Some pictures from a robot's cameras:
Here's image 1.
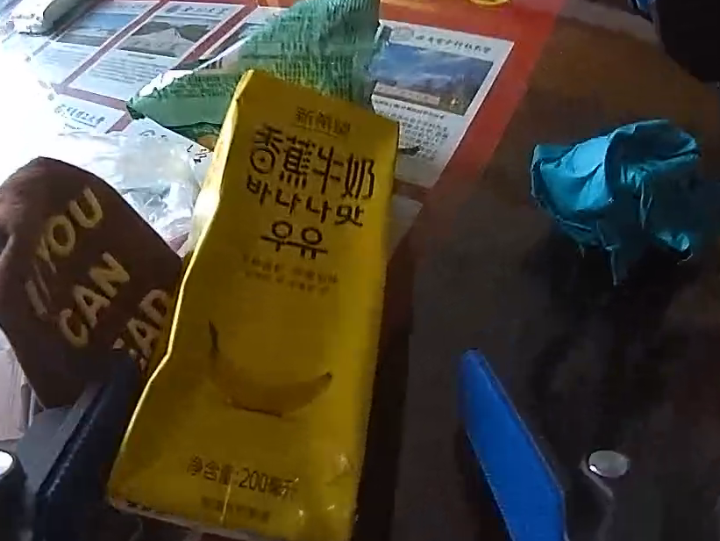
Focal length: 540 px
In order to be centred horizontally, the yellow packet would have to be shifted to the right.
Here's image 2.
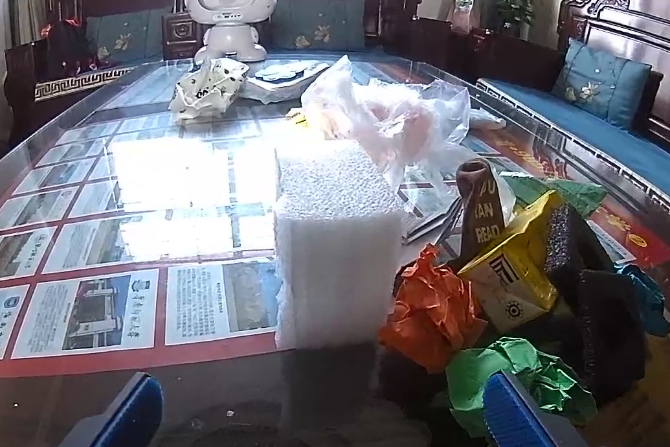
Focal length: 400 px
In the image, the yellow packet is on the right.
